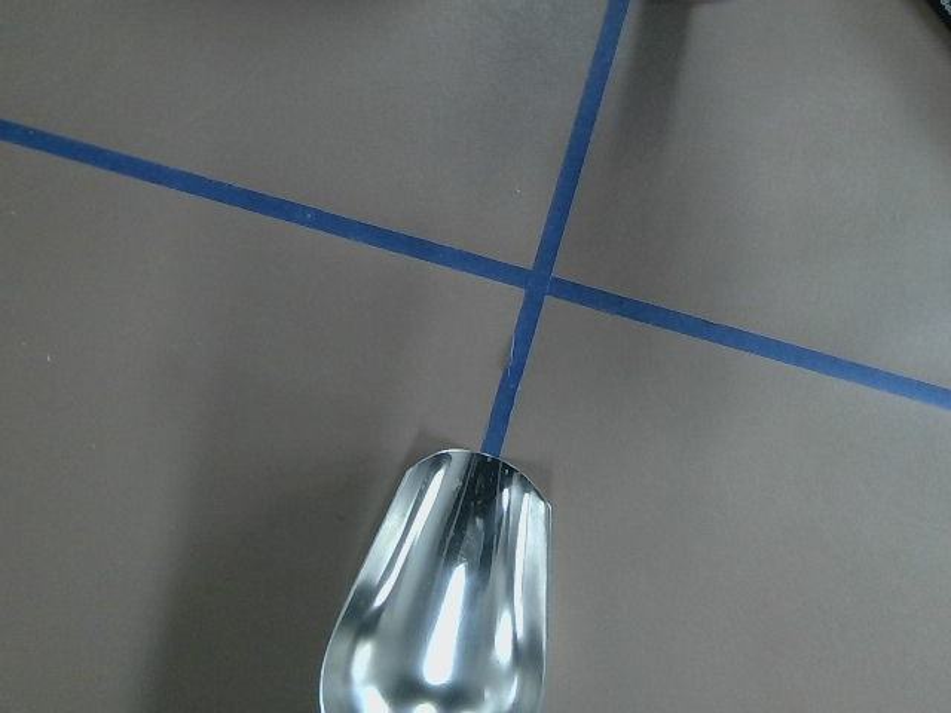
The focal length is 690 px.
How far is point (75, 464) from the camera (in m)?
0.33
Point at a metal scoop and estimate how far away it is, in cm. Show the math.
Location: (440, 624)
Endpoints: (357, 580), (546, 586)
Apparent size = √((546 − 357)² + (586 − 580)²) = 189 px
True size ≈ 8.7 cm
Depth = focal length × true size ÷ apparent size = 690 × 8.7 ÷ 189 = 31.8 cm
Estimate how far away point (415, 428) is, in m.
0.34
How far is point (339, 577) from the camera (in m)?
0.33
